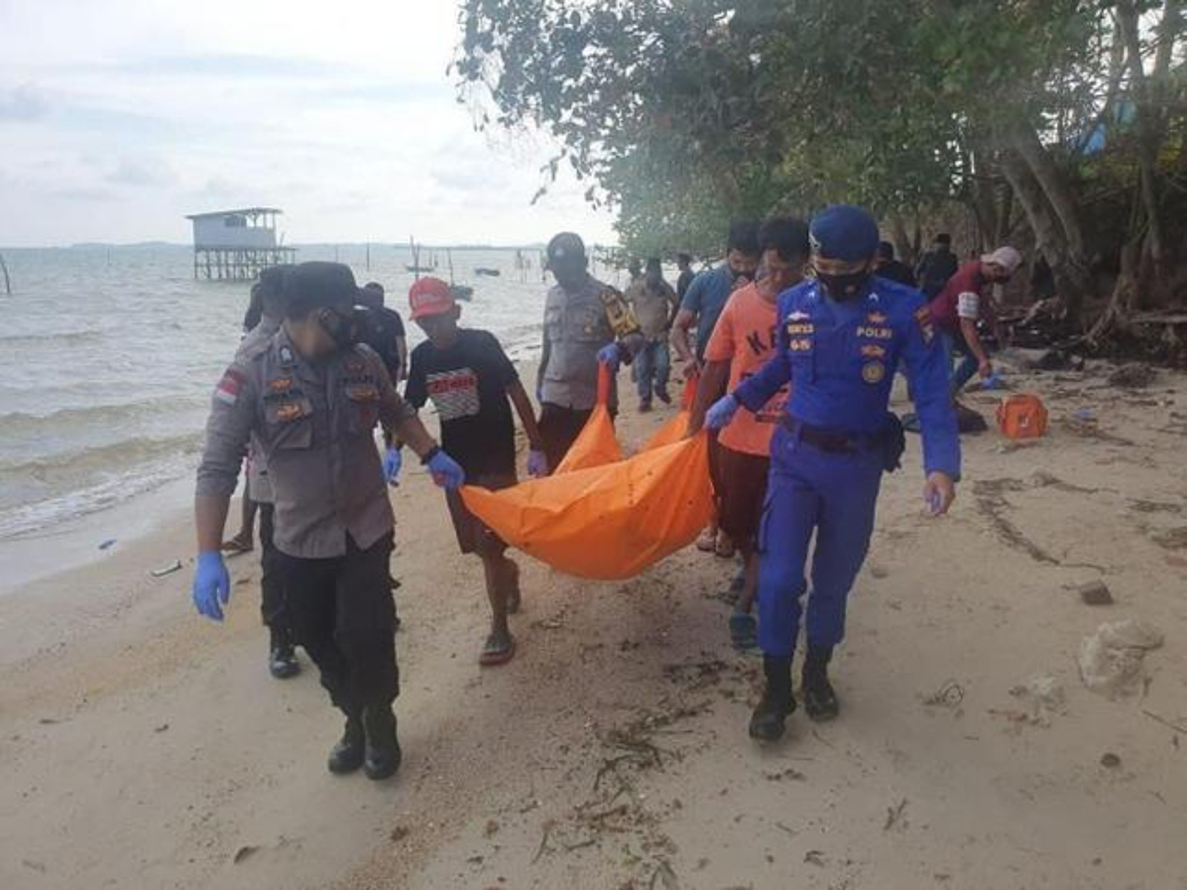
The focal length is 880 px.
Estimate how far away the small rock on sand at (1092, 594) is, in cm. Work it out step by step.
Edges: (1077, 593), (1111, 593)
Actual size ~ 14.8 cm
Apparent size = 1111 - 1077 = 34 px
Depth = focal length * actual size / apparent size = 880 * 14.8 / 34 = 383.1 cm
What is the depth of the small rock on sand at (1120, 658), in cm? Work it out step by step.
Edges: (1080, 645), (1163, 645)
Actual size ~ 30.8 cm
Apparent size = 1163 - 1080 = 83 px
Depth = focal length * actual size / apparent size = 880 * 30.8 / 83 = 326.6 cm
